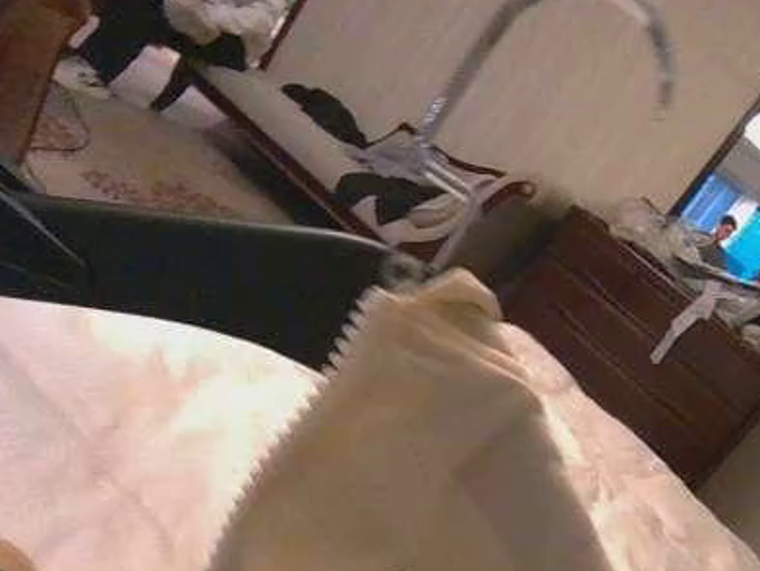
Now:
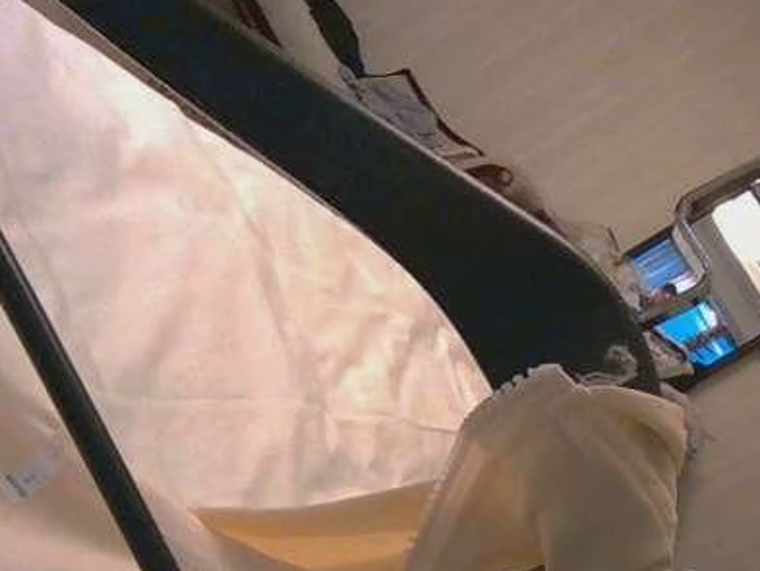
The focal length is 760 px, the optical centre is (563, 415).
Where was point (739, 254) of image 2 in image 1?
out of view
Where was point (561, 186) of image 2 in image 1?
[584, 173]
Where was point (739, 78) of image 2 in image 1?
out of view
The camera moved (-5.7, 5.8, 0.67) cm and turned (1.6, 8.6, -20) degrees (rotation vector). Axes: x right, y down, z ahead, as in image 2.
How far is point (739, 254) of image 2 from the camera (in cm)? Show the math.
Match in image 1: out of view, so can't triangulate
Estimated depth ≈ 352.8 cm
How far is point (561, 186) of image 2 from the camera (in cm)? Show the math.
Match in image 1: (584, 173)
Lens distortion: small
Corrected for the turn = (584, 173) rotated by (-1.6, -8.6, 20) degrees = (550, 198)
Disparity in y = 198 - 186 = 12 px
Pixels from centre = 198 - 415 = -217 px
Depth = (focal length · move down - pixels from centre · move ahead) / disparity = (760 · 5.8 - (-217) · 0.67) / 12 = (4408 - (-145.39)) / 12 = 4553.39 / 12 = 379.4 cm
